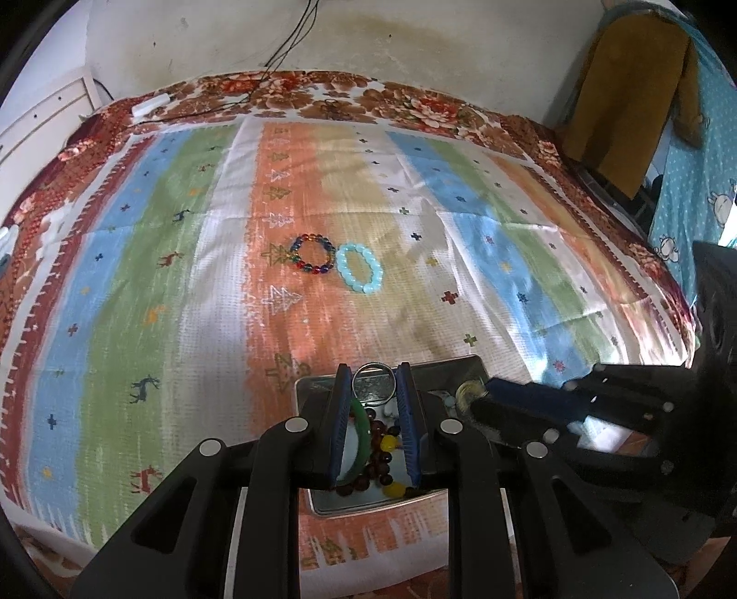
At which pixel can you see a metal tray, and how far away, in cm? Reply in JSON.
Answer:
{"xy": [465, 364], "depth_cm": 20.5}

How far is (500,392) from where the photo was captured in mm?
132

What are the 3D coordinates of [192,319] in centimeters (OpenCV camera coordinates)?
(-17.8, 1.5, 23.8)

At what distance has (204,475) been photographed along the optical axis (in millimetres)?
51

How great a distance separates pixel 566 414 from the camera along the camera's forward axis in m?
0.102

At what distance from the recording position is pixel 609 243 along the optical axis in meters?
0.636

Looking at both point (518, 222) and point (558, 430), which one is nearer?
point (558, 430)

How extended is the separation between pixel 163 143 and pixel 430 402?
0.735 metres

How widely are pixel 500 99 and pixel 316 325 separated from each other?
1264mm

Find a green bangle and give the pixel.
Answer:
(362, 422)

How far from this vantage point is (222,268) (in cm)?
28.4

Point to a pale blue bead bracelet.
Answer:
(360, 268)

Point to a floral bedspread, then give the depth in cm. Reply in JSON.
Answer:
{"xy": [415, 104], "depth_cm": 79.2}

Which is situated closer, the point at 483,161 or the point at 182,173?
the point at 182,173

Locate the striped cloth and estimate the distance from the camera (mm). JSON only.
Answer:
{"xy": [138, 277], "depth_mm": 247}

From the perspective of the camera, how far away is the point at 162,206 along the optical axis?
32.2cm

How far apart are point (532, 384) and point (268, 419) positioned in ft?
0.632

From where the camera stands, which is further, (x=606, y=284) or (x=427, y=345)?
(x=606, y=284)

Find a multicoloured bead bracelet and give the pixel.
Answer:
(313, 255)

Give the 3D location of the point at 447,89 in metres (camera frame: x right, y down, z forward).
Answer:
(0.294, -0.858, 0.865)

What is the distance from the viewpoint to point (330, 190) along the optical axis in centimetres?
42.2

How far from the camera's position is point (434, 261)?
0.365 m

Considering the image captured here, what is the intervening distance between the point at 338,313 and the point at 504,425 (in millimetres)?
204
